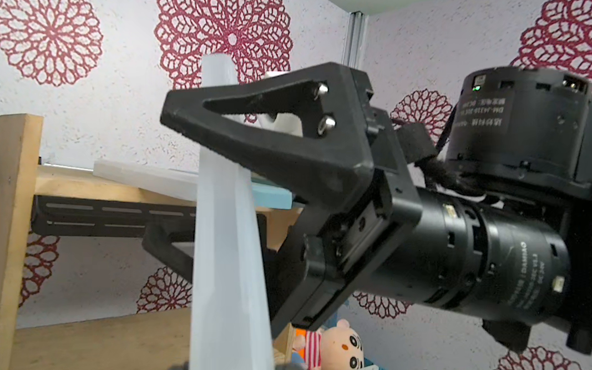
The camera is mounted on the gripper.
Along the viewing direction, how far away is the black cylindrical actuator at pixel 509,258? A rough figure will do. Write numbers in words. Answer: Eighteen centimetres
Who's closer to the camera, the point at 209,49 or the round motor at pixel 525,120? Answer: The round motor at pixel 525,120
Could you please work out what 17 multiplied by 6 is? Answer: 17 multiplied by 6 is 102.
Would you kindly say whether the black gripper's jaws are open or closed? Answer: The black gripper's jaws are open, with a visible gap between them.
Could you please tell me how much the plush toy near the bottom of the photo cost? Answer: I'm sorry, but I can't tell what the toy cost from a photo.
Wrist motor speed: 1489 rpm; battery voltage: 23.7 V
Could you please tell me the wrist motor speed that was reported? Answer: The reported wrist motor speed is 1489 rpm.
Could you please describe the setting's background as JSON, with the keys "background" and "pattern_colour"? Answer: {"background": "pale walls with a floral pattern", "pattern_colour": "red"}
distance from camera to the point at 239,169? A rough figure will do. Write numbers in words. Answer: Thirteen centimetres
